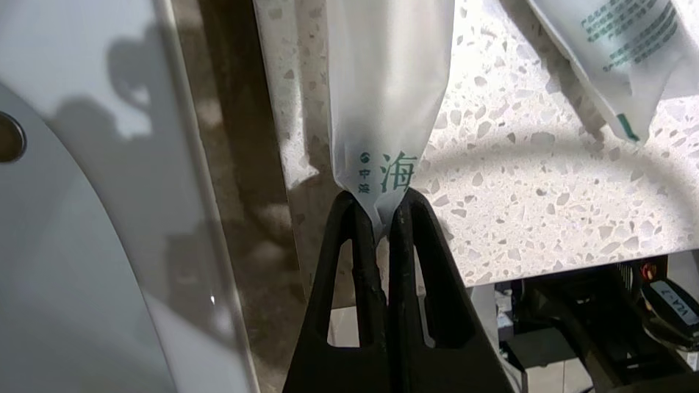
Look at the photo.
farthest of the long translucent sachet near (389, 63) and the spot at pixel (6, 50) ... the spot at pixel (6, 50)
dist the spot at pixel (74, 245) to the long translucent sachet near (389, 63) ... 0.865 m
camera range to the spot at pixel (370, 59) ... 0.111 m
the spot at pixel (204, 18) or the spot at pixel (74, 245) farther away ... the spot at pixel (74, 245)
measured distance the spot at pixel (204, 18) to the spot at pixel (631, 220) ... 0.337 m
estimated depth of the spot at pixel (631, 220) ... 0.158 m
